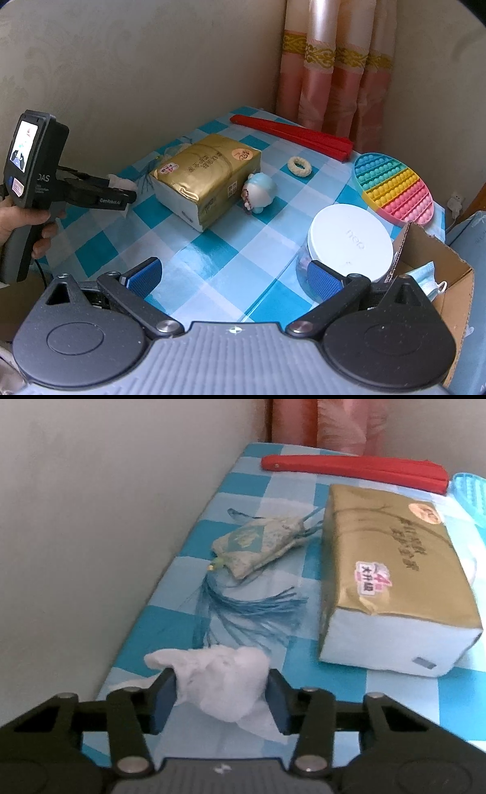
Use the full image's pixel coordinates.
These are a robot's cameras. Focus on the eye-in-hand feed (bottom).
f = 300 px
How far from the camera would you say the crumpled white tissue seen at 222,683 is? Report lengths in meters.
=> approximately 0.137 m
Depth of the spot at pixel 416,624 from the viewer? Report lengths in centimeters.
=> approximately 14.2 cm
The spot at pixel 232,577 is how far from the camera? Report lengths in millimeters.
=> approximately 236 mm
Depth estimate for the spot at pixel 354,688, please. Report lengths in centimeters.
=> approximately 17.5 cm
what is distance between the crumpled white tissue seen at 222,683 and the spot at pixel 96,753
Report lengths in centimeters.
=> approximately 9.2 cm
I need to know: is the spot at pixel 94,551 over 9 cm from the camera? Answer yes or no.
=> yes
